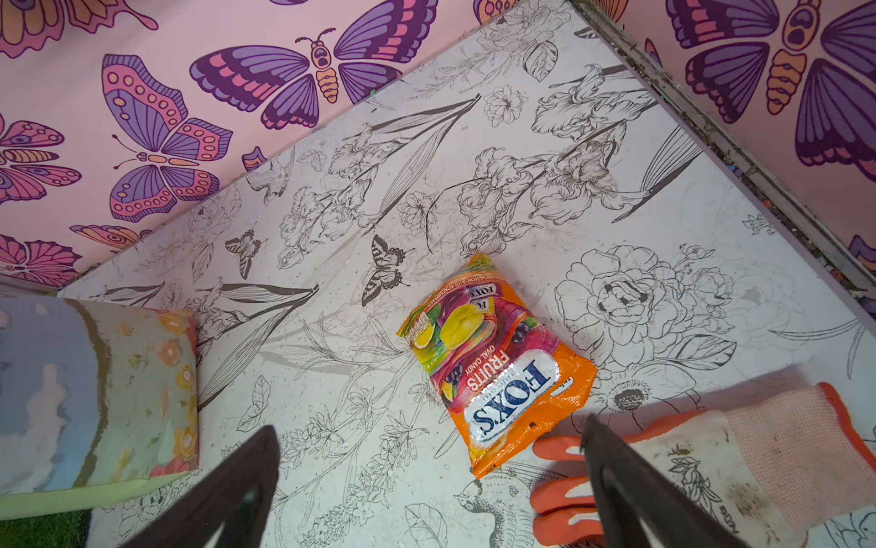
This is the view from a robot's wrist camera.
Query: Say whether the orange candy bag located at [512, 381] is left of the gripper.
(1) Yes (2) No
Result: (2)
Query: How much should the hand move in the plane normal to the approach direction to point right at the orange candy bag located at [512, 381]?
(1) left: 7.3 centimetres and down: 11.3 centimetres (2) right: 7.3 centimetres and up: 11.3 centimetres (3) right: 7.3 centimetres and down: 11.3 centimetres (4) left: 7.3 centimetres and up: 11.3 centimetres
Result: (3)
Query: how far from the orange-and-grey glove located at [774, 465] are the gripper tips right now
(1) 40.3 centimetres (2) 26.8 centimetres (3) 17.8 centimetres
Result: (2)
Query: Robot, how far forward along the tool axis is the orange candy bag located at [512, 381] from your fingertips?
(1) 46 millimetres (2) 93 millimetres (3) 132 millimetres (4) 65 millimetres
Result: (3)
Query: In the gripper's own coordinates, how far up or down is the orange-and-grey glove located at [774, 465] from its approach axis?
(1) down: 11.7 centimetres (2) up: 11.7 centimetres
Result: (1)
